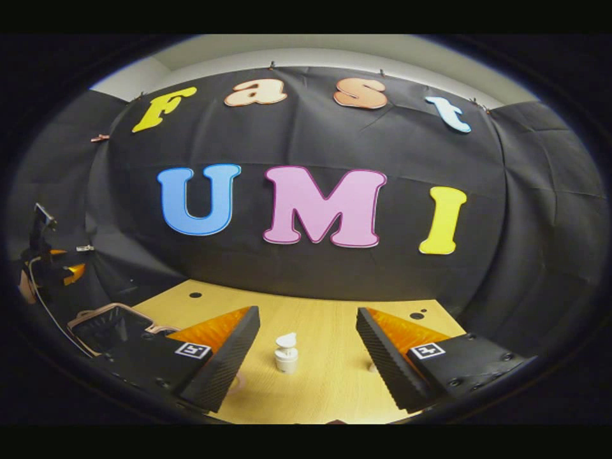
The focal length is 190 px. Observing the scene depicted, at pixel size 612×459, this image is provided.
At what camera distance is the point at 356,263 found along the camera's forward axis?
0.66 metres

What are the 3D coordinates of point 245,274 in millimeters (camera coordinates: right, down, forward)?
(-235, 193, 702)

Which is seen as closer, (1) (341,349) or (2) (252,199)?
(1) (341,349)

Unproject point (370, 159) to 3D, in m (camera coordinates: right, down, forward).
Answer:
(0.209, -0.262, 0.564)

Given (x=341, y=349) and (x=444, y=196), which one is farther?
(x=444, y=196)

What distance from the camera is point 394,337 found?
87 mm

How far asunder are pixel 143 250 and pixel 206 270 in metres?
0.30

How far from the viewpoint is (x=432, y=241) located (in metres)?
0.61

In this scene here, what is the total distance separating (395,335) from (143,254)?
0.82 m

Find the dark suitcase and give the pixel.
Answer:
(109, 325)

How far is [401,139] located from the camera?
535mm

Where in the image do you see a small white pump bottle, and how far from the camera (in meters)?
[285,354], 0.297 meters

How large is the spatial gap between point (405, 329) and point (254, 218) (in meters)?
0.61

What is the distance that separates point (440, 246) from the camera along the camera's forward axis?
0.61 m

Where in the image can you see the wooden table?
(329, 389)

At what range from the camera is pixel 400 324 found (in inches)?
4.05

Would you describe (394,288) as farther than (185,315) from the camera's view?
Yes

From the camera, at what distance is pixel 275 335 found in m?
0.49

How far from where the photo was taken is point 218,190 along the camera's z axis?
0.60 m

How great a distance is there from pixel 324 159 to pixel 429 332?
0.59m
